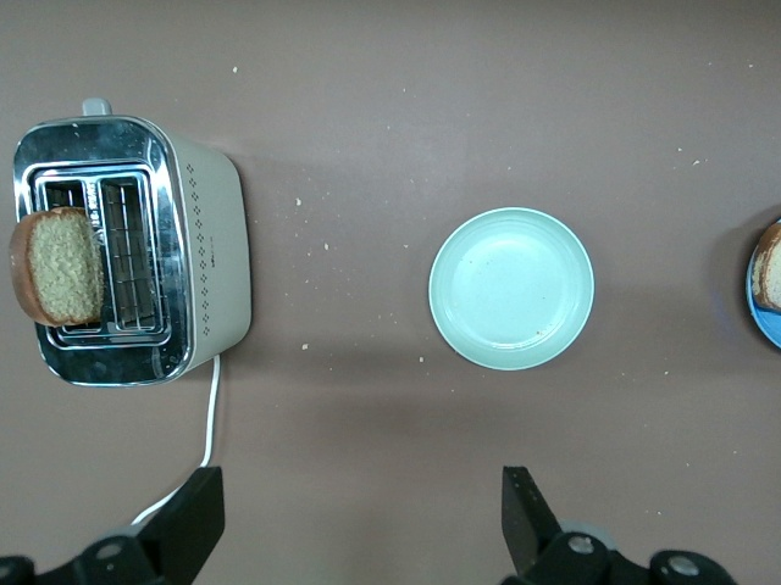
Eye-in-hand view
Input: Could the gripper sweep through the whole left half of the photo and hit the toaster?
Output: yes
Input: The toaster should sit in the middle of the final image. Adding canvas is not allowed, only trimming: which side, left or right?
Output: right
